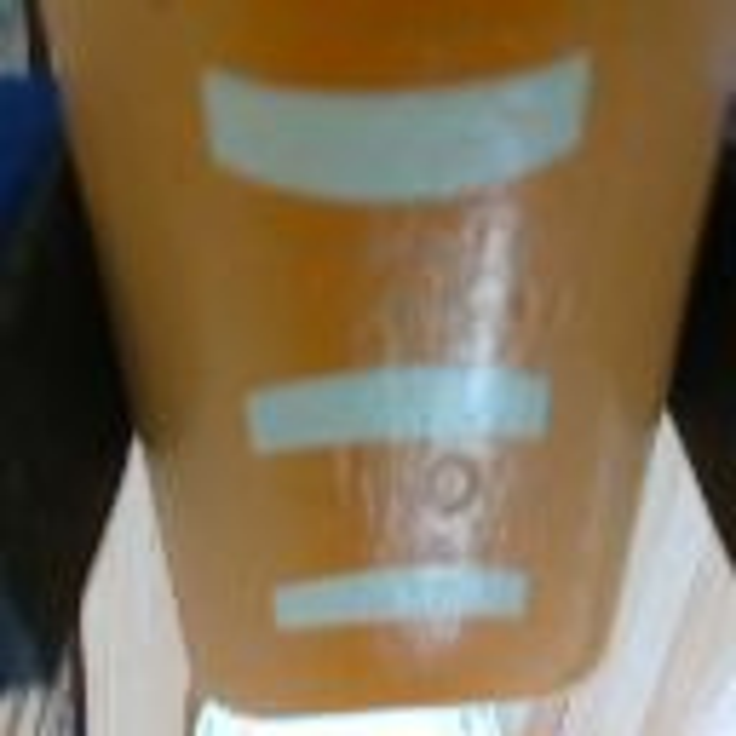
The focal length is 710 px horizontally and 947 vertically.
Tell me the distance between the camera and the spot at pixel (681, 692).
456 millimeters
